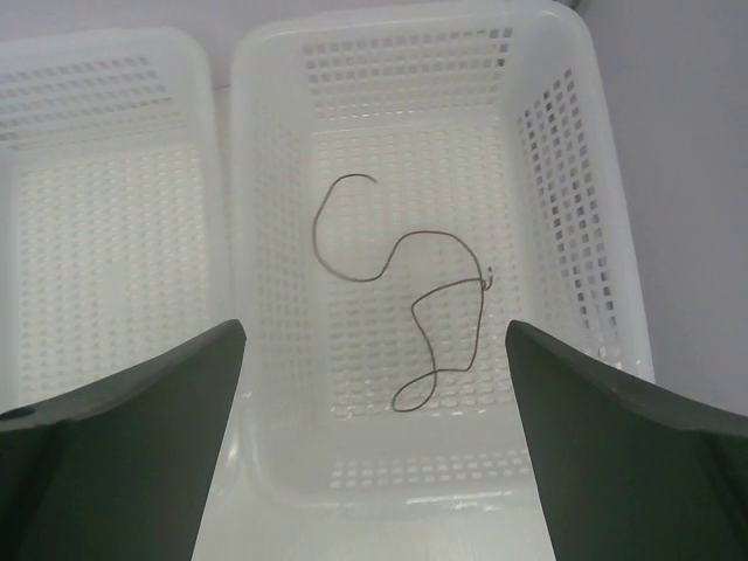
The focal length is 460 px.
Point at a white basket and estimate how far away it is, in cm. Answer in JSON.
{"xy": [469, 105], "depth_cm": 45.3}
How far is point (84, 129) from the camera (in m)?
0.419
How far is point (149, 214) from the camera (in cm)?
43.8
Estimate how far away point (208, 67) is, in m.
0.369
